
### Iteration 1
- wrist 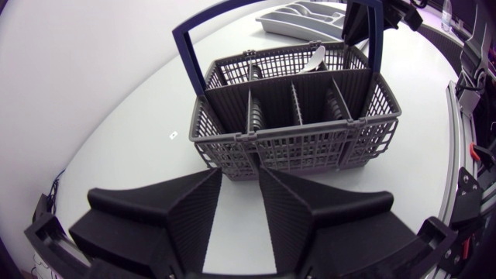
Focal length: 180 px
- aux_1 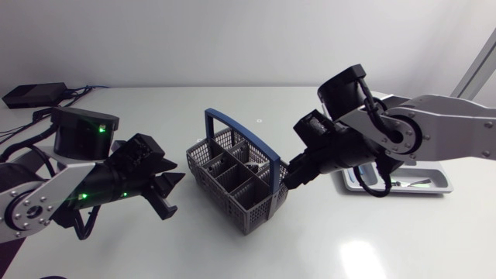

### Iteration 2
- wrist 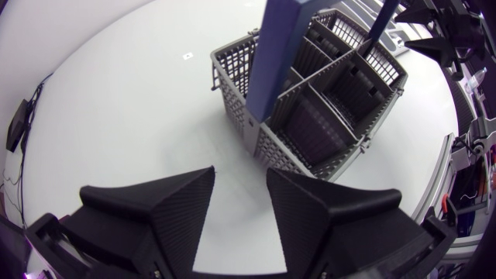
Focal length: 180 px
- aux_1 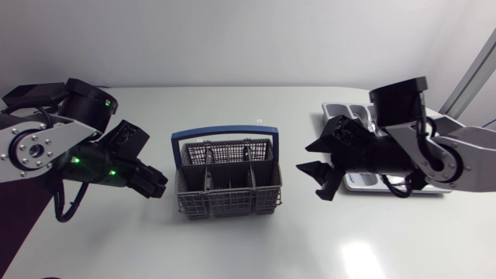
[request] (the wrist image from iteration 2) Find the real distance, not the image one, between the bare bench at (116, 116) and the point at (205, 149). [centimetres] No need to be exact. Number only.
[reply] 19
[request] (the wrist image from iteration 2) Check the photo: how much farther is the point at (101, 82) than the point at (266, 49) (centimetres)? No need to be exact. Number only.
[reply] 22
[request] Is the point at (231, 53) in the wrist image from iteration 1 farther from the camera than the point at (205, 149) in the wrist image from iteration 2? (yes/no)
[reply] Yes.
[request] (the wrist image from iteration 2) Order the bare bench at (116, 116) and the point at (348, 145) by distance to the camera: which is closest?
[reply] point at (348, 145)
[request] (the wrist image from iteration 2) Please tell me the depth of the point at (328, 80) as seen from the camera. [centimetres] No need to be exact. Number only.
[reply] 19
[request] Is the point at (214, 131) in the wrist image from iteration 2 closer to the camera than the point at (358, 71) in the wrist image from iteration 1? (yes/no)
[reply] No.
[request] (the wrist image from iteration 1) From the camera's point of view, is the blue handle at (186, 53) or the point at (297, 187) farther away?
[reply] blue handle at (186, 53)
